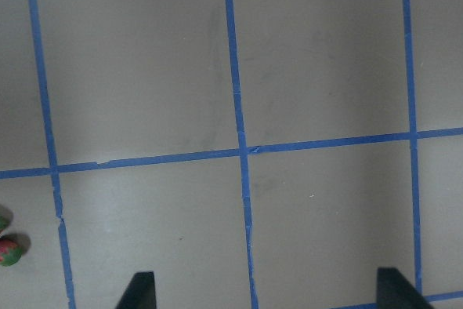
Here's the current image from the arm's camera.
In the direction the gripper is pointing, how far off is the strawberry located at (x=8, y=252)?
[A] 6.0 inches [B] 10.7 inches
Answer: [B] 10.7 inches
You're trying to reach the strawberry located at (x=8, y=252). Move left or right?
[A] right [B] left
Answer: [B] left
